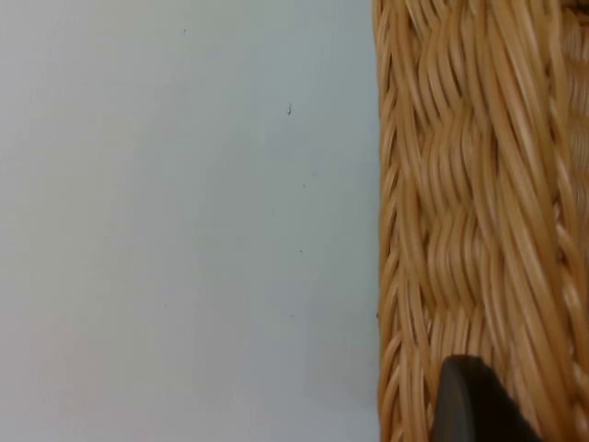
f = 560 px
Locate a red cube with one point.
Can't see any red cube
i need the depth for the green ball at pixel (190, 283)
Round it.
No green ball visible
